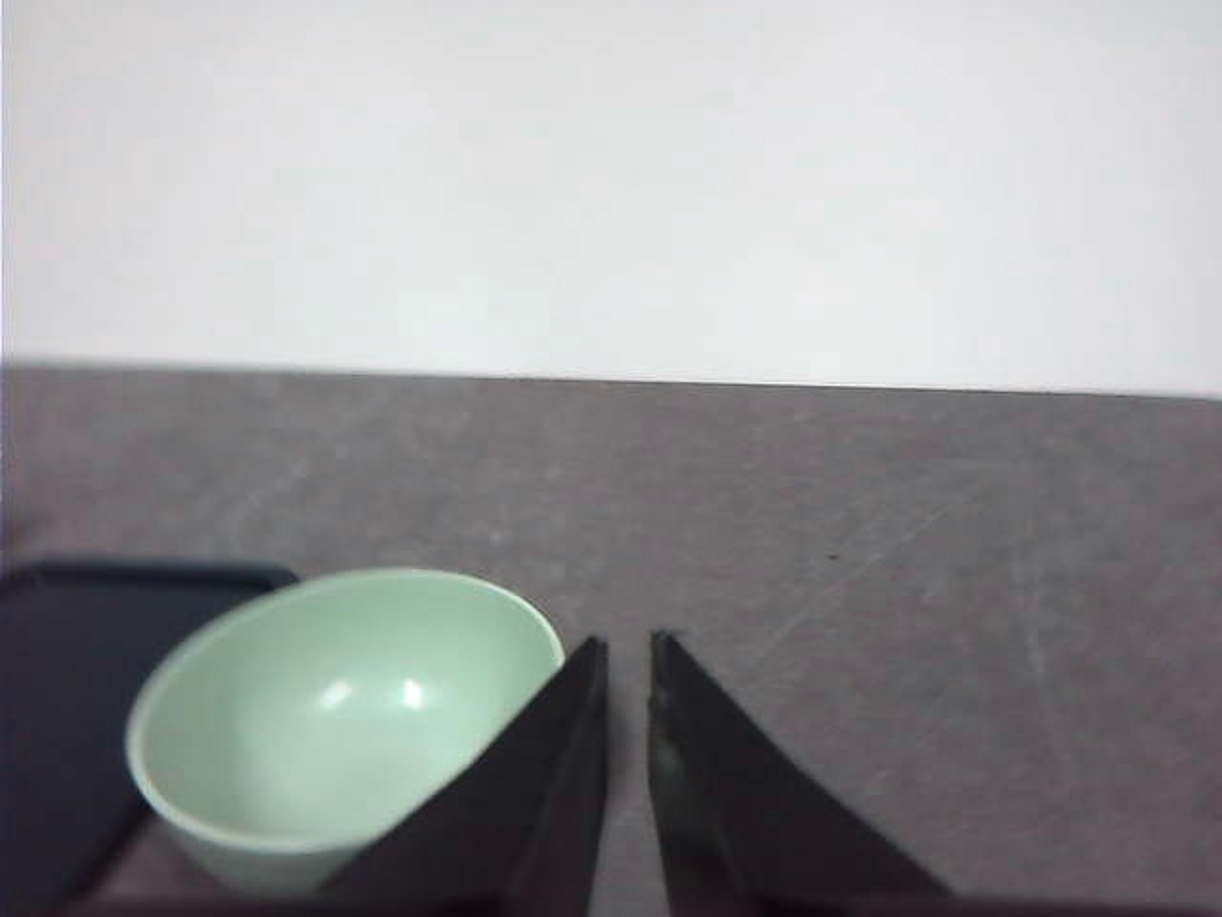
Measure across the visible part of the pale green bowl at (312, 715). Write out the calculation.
Real size: about 13.8 cm
Edges: (170, 826), (481, 581)
Size in pixels = sqrt((481 - 170)^2 + (826 - 581)^2) = 396 px
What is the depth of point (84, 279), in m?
0.733
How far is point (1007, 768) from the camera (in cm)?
32.8
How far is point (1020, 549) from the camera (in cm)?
48.0
